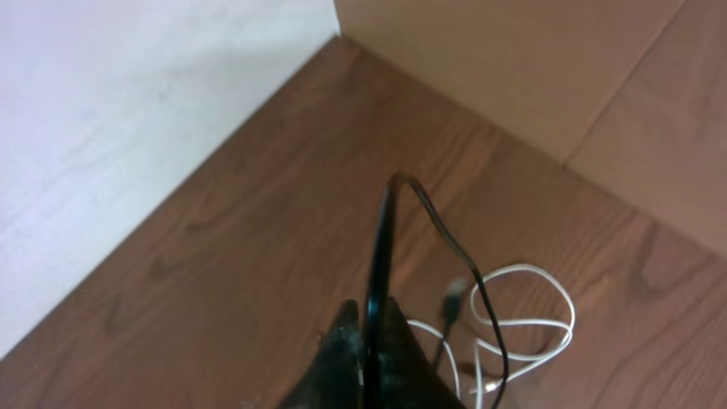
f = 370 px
Measured in 3D, the distance from the spot at (x=579, y=228) to the spot at (x=347, y=159) is 32 centimeters.
The segment joining the spot at (x=640, y=55) and the spot at (x=42, y=325) has a length of 78 centimeters.
Of the spot at (x=260, y=67) and the spot at (x=690, y=90), the one nearer the lens is the spot at (x=690, y=90).
